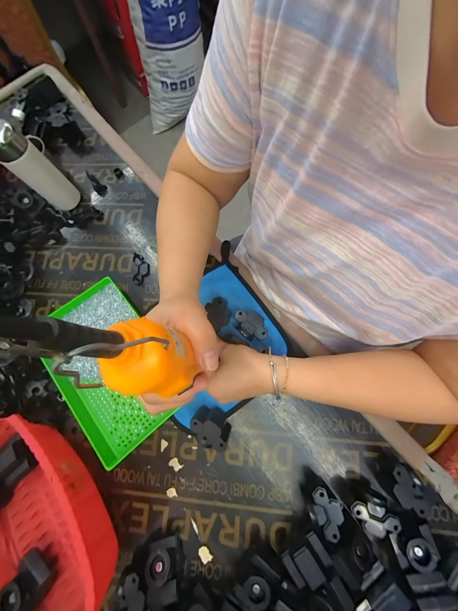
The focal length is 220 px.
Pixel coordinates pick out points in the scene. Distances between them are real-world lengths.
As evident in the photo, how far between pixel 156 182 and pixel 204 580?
645mm

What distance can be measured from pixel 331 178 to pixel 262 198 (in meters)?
0.08

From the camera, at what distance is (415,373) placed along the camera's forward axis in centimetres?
23.8

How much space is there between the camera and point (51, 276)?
428 mm

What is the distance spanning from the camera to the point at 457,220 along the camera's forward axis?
150 mm

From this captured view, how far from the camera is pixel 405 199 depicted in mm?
165

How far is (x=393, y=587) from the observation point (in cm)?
25.5

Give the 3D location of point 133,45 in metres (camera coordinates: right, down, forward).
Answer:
(-0.645, -1.763, 1.506)

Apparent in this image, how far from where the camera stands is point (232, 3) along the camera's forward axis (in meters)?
0.17

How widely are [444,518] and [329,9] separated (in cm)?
54.1

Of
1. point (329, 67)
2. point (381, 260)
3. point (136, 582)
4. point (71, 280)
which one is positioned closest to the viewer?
point (329, 67)

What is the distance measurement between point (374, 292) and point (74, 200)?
0.56 metres

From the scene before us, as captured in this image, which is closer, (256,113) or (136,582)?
(256,113)

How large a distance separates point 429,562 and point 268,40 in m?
0.54

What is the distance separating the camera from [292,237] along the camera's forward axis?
0.774 feet

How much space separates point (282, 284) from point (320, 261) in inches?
3.75

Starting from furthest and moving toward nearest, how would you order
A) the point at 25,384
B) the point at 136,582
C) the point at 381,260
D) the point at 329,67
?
the point at 25,384 > the point at 136,582 > the point at 381,260 > the point at 329,67

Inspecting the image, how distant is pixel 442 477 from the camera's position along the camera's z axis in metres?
0.31

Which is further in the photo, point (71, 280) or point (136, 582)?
point (71, 280)

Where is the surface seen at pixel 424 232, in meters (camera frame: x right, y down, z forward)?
(0.146, -0.055, 0.166)

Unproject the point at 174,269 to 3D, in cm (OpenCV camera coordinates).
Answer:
(-5.7, -3.8, 23.2)

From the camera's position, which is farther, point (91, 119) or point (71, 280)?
point (91, 119)

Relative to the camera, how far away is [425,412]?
0.756 feet
